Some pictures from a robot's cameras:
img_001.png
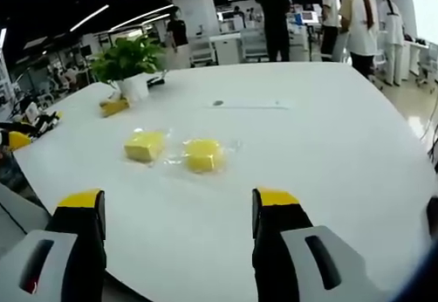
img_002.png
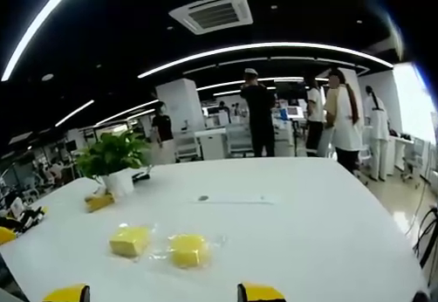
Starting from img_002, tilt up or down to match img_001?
down
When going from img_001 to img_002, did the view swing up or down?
up
